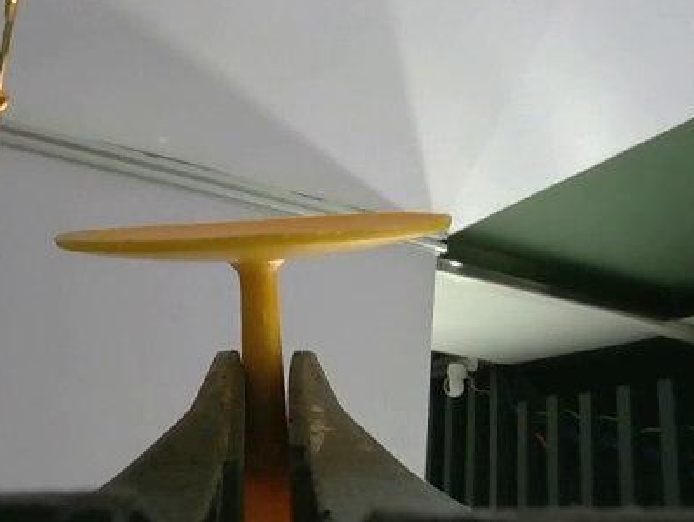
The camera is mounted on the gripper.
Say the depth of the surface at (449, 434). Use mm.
About 2793 millimeters.

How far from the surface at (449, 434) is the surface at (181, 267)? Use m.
About 2.068 meters.

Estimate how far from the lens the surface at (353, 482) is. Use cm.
About 7.7 centimeters.

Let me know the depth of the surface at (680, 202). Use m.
About 1.274 meters.

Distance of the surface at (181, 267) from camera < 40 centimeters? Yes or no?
No.

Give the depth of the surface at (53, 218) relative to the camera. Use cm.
About 88.5 centimeters.

